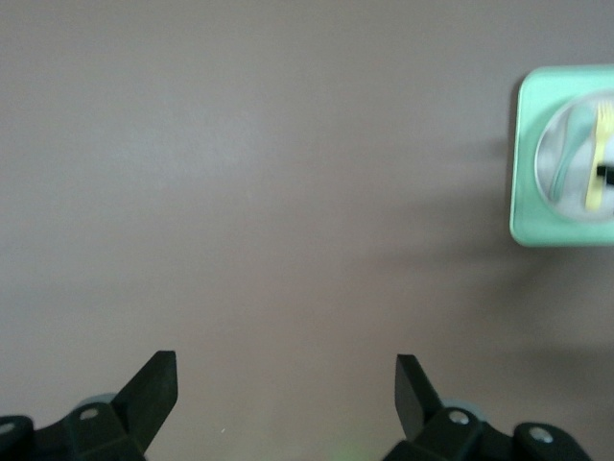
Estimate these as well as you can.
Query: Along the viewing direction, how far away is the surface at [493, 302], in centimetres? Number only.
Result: 61.8
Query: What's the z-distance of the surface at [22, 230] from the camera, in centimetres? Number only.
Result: 62.2
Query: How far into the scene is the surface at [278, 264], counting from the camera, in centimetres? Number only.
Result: 61.8
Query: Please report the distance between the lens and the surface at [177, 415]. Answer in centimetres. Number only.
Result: 67.0
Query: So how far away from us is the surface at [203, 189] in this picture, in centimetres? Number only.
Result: 60.2
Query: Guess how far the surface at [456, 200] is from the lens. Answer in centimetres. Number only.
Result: 59.3
